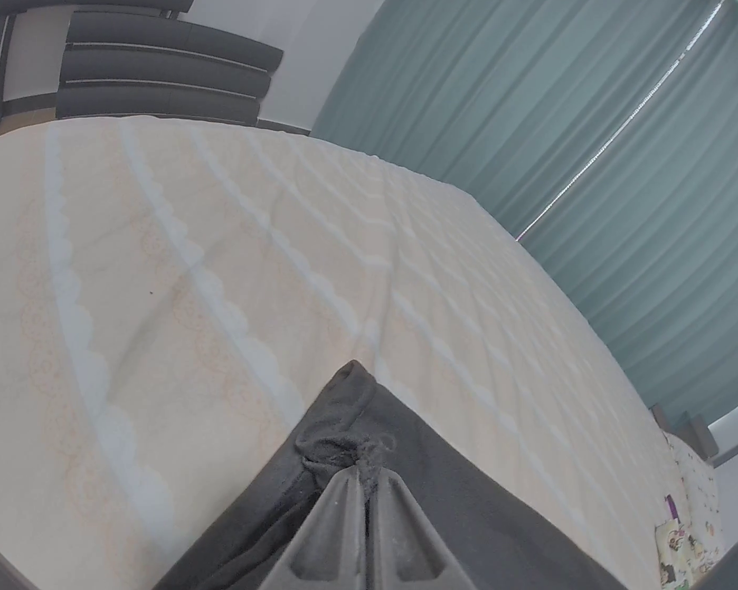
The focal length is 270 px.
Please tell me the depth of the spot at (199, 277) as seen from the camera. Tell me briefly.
About 6.0 inches from the camera.

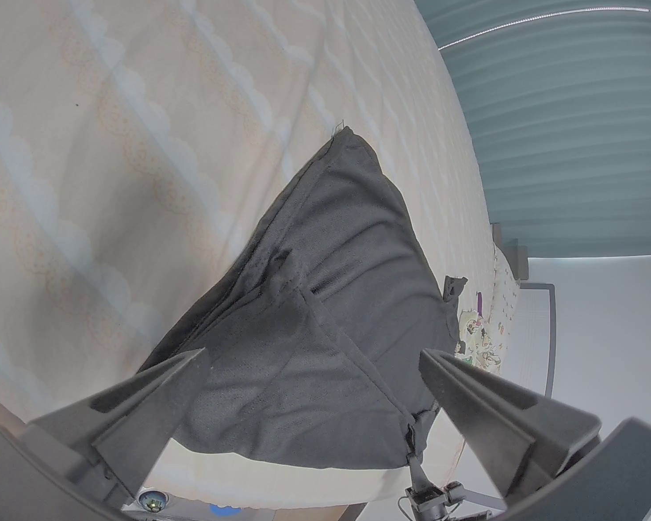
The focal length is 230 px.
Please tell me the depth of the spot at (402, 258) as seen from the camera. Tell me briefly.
About 12.1 inches from the camera.

